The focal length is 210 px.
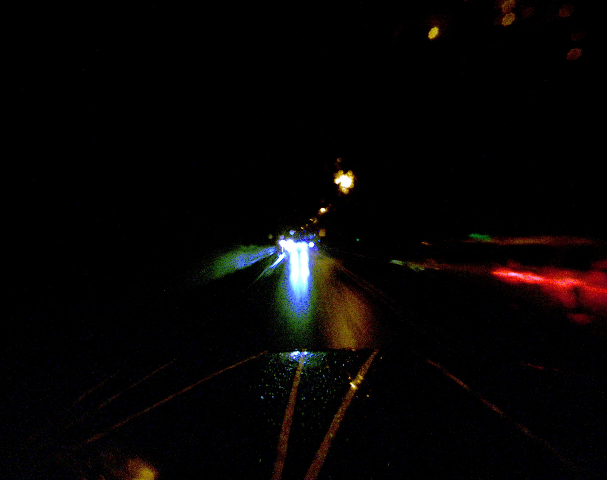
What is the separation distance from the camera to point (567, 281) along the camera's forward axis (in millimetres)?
2397

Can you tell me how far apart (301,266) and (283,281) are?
4542 millimetres

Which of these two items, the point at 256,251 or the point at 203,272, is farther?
the point at 256,251

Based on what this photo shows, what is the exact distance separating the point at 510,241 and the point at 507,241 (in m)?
0.11

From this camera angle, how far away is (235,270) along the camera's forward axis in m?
9.56

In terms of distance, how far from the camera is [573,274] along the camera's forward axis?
2392 millimetres

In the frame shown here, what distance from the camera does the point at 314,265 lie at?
14.0m

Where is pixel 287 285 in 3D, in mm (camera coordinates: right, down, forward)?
(-633, 1596, 7959)

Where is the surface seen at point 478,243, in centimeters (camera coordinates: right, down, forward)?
(711, 5, 871)

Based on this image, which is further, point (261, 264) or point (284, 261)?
point (284, 261)

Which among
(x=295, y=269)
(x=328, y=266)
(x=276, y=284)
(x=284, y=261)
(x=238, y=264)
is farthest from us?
(x=284, y=261)

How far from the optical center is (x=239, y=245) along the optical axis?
1065 cm

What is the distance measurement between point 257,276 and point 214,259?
224 cm

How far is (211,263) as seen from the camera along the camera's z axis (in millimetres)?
7259

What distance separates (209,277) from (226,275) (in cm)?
137

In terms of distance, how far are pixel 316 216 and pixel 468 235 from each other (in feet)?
65.1

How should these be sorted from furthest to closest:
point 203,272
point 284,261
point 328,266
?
point 284,261
point 328,266
point 203,272

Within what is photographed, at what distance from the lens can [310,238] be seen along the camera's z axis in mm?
58499

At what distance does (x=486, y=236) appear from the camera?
8.43 metres

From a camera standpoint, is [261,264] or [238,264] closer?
[238,264]

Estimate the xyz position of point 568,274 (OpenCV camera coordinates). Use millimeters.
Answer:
(3027, 365, 2445)

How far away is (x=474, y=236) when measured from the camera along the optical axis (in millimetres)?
9007

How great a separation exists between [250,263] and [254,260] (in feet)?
4.20
